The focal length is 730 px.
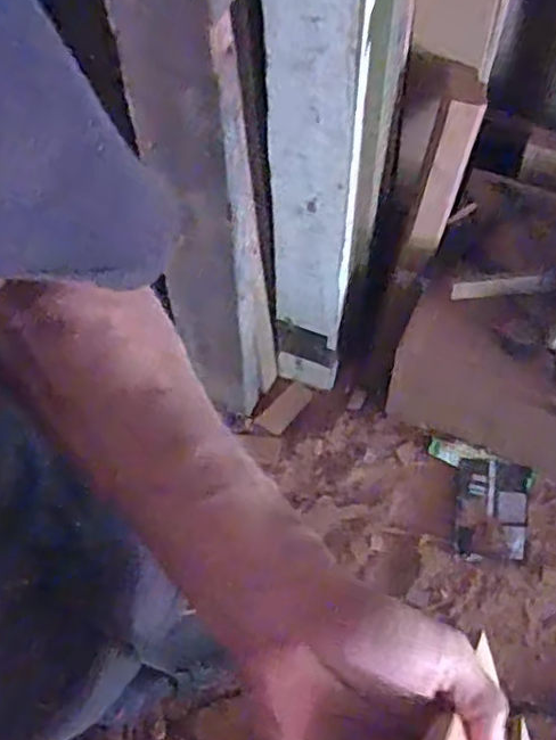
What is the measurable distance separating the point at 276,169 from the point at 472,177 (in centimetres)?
50.6

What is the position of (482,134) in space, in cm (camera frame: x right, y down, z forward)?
(37.2, -41.8, 131.7)

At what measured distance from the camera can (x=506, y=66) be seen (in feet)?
4.028

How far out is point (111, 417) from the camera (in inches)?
13.18

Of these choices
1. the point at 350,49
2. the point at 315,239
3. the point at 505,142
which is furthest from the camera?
the point at 505,142

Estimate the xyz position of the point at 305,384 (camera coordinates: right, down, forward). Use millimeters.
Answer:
(61, 32, 1452)

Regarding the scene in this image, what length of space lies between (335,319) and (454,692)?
0.970m

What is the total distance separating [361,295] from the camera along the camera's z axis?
4.399 ft

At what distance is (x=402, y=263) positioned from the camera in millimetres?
1278

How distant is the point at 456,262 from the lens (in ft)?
4.039

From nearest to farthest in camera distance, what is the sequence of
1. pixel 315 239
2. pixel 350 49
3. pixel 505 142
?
1. pixel 350 49
2. pixel 315 239
3. pixel 505 142

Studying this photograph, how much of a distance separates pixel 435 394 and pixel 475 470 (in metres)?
0.175

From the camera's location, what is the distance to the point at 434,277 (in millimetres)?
1253

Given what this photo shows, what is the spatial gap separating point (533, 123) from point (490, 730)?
1.192 metres

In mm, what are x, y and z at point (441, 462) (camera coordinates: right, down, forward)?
(317, 180, 1368)

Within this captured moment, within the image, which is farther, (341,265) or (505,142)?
(505,142)

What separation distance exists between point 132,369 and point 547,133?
115.2 centimetres

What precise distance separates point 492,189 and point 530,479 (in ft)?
1.782

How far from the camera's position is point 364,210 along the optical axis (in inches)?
49.58

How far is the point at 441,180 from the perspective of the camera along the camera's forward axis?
1148 millimetres

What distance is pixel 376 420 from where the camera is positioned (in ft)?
4.570
